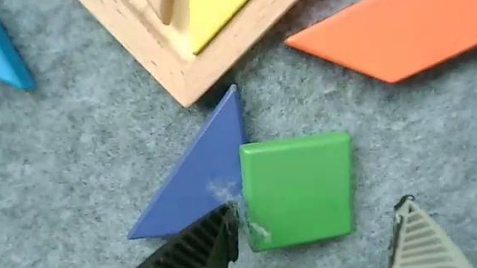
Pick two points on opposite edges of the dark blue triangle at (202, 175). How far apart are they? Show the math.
True span ≈ 2.2 cm
Edge pixels: (180, 160), (233, 197)
Span in the image = √((233 - 180)² + (197 - 160)²) = 65 px
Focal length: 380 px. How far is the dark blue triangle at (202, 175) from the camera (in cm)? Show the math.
Distance from the camera = focal length · true span / span in the image = 380 · 2.2 / 65 = 12.9 cm
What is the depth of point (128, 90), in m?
0.13
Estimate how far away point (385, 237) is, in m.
0.14
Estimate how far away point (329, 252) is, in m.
0.14
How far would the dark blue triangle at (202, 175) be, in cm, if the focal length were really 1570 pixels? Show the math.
Distance from the camera = focal length · true span / span in the image = 1570 · 2.2 / 65 = 53.1 cm
